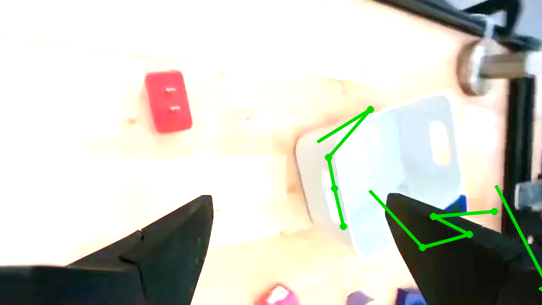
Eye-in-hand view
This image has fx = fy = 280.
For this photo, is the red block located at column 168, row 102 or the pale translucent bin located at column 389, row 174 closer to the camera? The red block sits closer.
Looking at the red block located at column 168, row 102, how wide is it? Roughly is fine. roughly 0.03 m
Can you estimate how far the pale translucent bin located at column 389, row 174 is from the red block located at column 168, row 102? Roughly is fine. Straight line: 0.33 m.
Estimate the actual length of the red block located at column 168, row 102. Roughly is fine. close to 0.04 m
